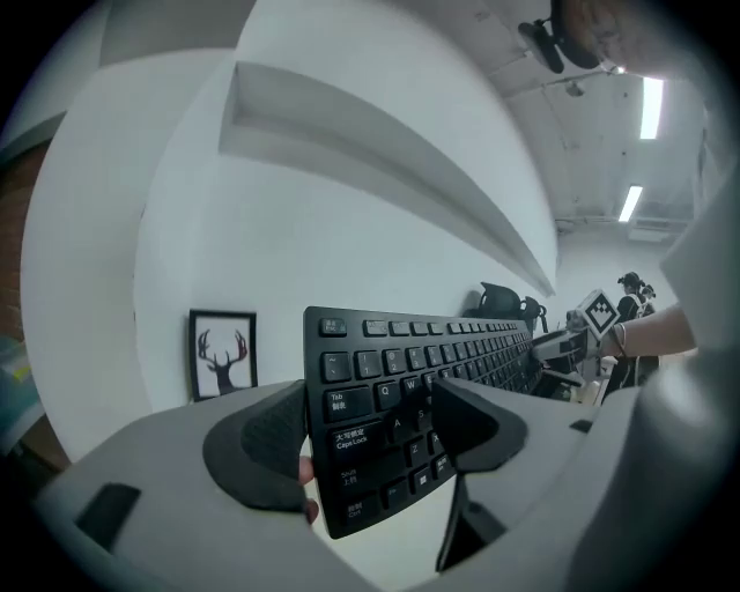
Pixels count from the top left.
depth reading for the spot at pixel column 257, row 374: 34 centimetres
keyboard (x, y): column 405, row 359
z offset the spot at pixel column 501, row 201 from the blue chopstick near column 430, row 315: Not in view
